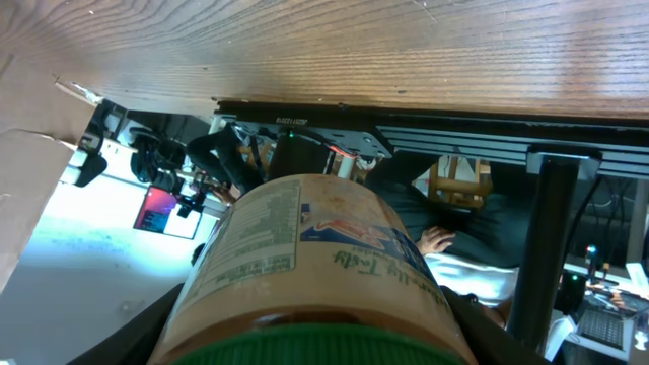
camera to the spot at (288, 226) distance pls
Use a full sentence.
In this image, the depth of the spot at (288, 226) is roughly 80 millimetres.
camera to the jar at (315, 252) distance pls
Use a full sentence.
In this image, the depth of the jar at (315, 252) is roughly 70 millimetres.
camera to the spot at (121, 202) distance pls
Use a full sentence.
In this image, the depth of the spot at (121, 202) is roughly 3820 millimetres.
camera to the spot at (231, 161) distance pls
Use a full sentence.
In this image, the depth of the spot at (231, 161) is roughly 2040 millimetres.
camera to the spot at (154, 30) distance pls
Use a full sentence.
In this image, the depth of the spot at (154, 30) is roughly 315 millimetres.
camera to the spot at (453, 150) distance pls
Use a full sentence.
In this image, the depth of the spot at (453, 150) is roughly 316 millimetres.
